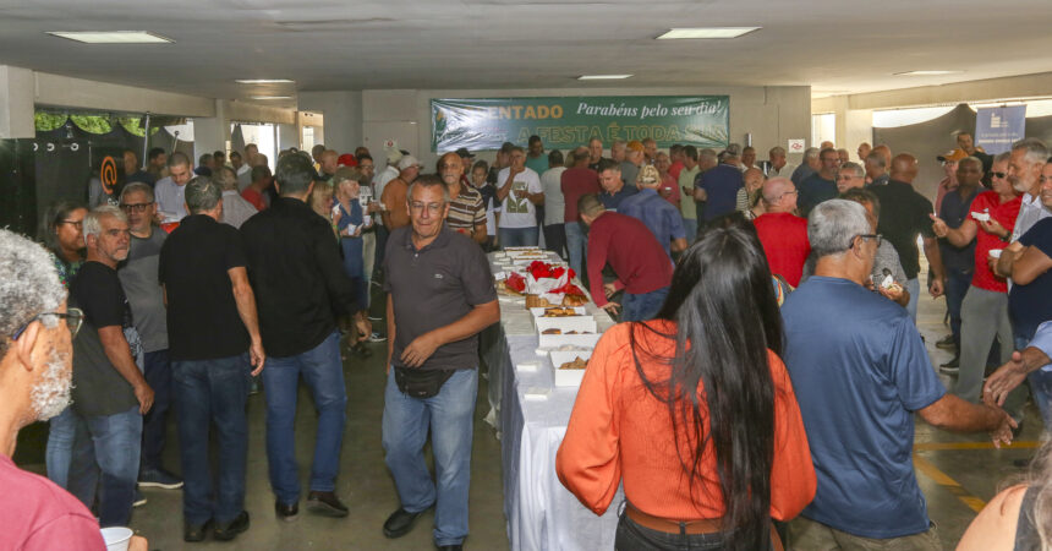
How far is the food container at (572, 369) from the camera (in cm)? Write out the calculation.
Opposite edges: (549, 355), (591, 355)
Actual size ~ 17.7 cm
Size in the image = 591 - 549 = 42 px
Focal length ~ 900 px
Depth = focal length * actual size / size in the image = 900 * 17.7 / 42 = 379.3 cm
